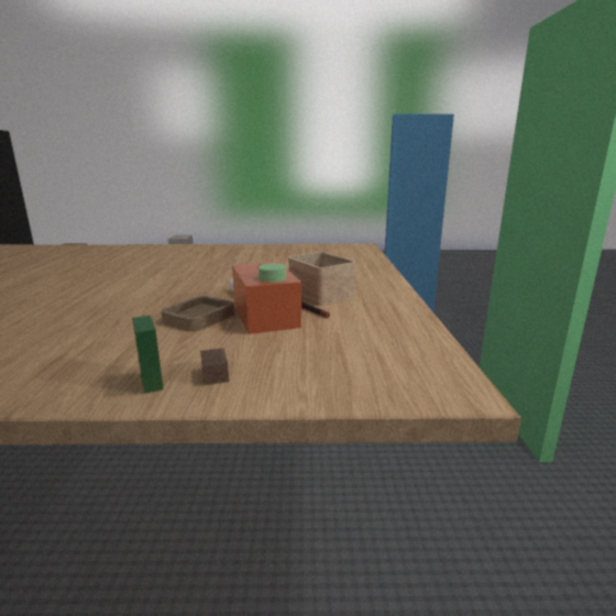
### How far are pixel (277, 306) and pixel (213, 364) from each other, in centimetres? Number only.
16.1

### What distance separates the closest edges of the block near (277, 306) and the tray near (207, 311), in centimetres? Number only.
0.7

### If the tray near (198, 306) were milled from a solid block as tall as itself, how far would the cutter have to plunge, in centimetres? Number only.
1.1

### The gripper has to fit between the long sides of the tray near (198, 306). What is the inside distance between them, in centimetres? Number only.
6.0

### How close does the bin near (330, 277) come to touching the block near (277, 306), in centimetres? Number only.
4.0

